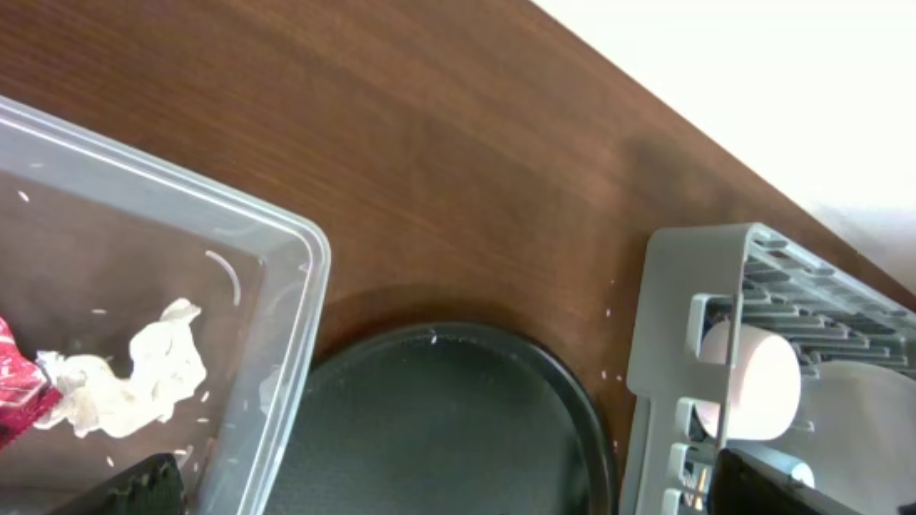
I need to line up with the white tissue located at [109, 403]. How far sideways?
Left by 184 mm
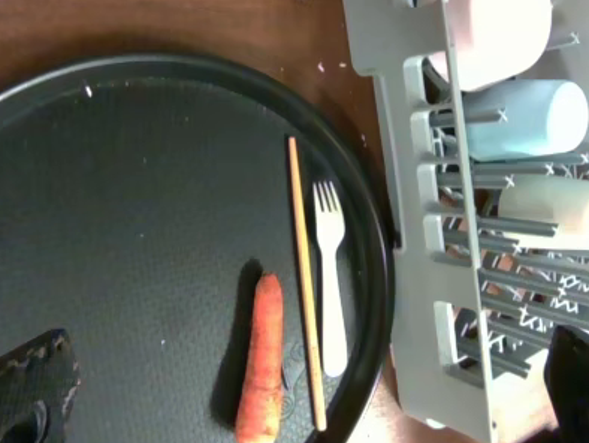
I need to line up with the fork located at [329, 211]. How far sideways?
Right by 12 mm
